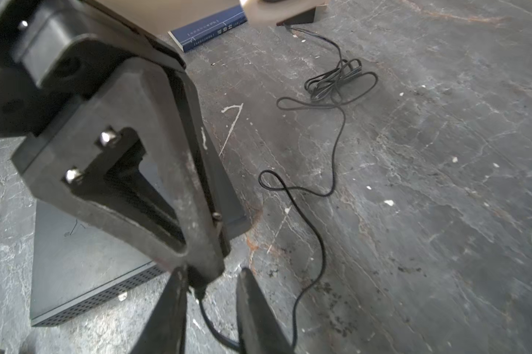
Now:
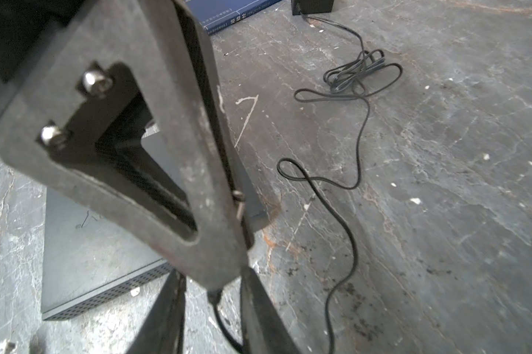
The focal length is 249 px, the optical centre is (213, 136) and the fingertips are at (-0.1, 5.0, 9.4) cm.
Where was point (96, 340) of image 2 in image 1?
[84, 345]
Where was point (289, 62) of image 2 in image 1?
[273, 71]
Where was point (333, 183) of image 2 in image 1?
[310, 191]
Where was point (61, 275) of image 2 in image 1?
[49, 282]
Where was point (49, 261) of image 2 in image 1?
[38, 269]
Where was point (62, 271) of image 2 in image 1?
[51, 278]
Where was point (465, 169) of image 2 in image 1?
[435, 171]
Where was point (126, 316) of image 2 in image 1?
[114, 321]
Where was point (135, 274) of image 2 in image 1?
[122, 279]
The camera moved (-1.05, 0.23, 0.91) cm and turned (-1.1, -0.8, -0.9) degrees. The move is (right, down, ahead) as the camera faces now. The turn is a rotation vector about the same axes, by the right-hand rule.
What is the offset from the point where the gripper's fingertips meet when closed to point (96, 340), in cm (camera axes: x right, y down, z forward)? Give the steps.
Match in image 1: (84, 345)
Lens distortion: small
Corrected for the turn = (84, 345) rotated by (1.1, 0.8, 0.9) degrees = (87, 334)
Shift in x = 87 − 96 = -9 px, too small to triangulate
Depth by eye ≈ 16.8 cm
Right of the camera ≈ -7.9 cm
Down from the camera ≈ 13.0 cm
Offset = (right, down, depth) − fingertips = (-7.9, 13.0, 16.8) − (-0.1, 5.0, 9.4) = (-7.8, 8.0, 7.4) cm
Between the fingers? no
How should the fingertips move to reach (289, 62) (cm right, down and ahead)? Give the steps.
Match in image 1: (273, 71)
Lens distortion: small
Corrected for the turn = (273, 71) rotated by (1.1, 0.8, 0.9) degrees = (278, 67)
Shift in x = 278 − 289 = -11 px
Pixels from centre = 278 − 213 = 65 px
Depth = (focal length × move right − pixels from centre × move ahead) ÷ shift = (249 × (-1.05) − 65 × 0.91) ÷ (-11) = (-261.45 − 59.15) ÷ (-11) = -320.6 ÷ (-11) = 29.1 cm
Right of the camera ≈ 8.9 cm
Down from the camera ≈ -8.2 cm
Offset = (right, down, depth) − fingertips = (8.9, -8.2, 29.1) − (-0.1, 5.0, 9.4) = (9.0, -13.2, 19.7) cm
Between the fingers? no
